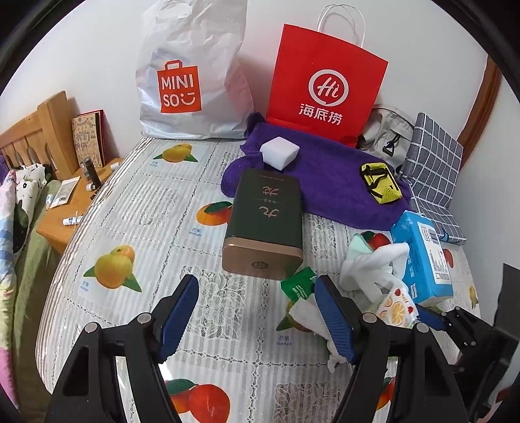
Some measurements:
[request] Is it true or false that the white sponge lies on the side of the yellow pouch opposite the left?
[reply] False
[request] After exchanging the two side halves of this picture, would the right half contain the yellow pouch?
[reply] No
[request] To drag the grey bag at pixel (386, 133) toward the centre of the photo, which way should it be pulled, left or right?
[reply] Left
